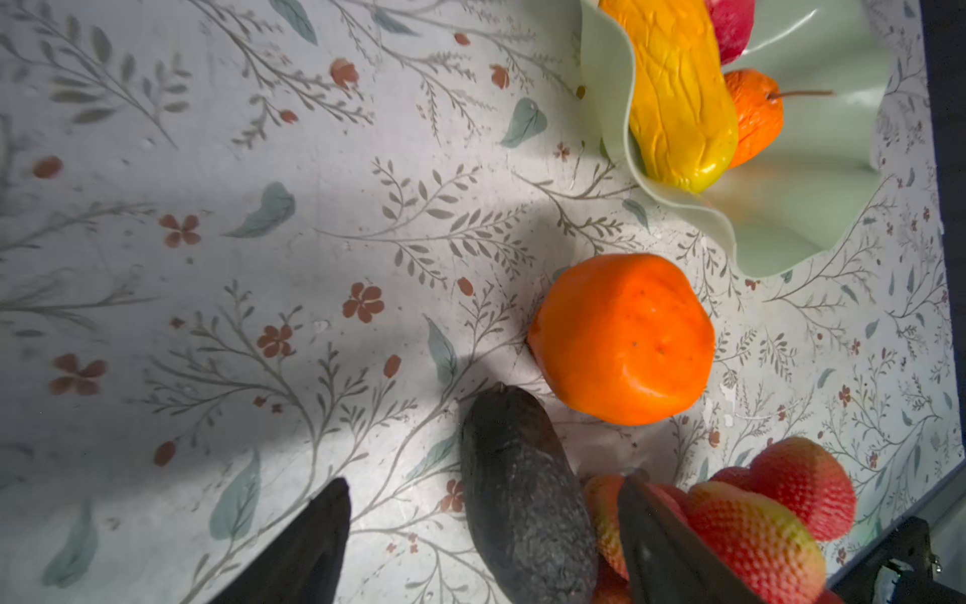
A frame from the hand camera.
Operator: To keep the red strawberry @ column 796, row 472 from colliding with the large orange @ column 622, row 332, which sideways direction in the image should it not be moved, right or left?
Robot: left
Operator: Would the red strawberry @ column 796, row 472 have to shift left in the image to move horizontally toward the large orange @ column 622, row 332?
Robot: yes
